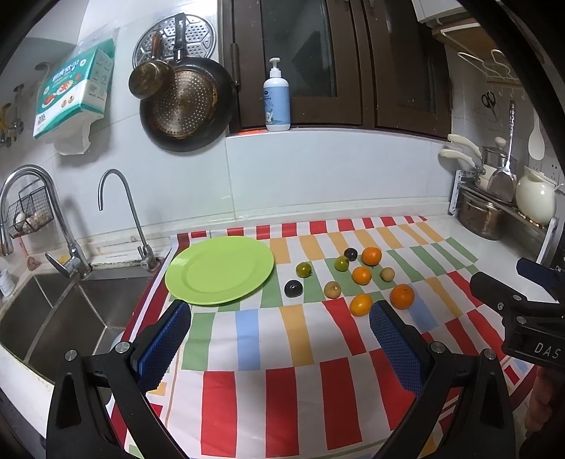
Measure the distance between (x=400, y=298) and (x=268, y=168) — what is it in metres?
0.39

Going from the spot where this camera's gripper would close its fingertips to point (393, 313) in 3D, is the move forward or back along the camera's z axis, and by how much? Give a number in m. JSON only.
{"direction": "back", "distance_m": 0.041}

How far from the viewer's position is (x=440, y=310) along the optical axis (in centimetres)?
27.2

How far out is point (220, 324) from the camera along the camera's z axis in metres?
0.30

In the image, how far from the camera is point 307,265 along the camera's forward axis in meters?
0.38

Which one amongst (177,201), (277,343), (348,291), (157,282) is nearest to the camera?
(277,343)

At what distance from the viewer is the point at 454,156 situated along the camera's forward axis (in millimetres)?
458

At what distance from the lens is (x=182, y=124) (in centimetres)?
37.0

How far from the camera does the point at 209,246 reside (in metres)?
0.47

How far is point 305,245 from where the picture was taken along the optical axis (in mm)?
480

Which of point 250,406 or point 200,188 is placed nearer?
point 250,406

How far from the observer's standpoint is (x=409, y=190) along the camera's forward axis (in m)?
0.55

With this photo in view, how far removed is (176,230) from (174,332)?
48.0 cm

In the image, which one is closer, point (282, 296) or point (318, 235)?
point (282, 296)

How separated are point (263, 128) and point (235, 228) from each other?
10.17 inches

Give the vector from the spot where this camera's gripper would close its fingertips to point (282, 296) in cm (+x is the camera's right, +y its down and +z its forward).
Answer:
(0.4, 5.8, 21.6)

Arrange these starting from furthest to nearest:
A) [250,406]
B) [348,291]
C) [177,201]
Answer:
1. [177,201]
2. [348,291]
3. [250,406]

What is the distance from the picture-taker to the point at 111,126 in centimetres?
36.0

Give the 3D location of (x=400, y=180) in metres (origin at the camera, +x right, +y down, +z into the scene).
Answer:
(0.343, -0.168, 0.537)

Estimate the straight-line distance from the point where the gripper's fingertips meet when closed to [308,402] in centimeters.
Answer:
16.0

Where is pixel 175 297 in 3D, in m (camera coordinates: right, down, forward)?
(-0.190, 0.104, 0.352)

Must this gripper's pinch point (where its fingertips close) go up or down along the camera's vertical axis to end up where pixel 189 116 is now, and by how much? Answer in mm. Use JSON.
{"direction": "up", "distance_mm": 287}

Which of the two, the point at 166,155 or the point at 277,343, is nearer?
the point at 277,343

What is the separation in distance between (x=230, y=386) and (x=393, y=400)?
19.3 centimetres

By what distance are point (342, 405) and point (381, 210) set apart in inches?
19.89

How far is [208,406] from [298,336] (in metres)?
0.15

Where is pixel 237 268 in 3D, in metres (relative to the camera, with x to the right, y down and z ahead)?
(-0.083, 0.055, 0.413)
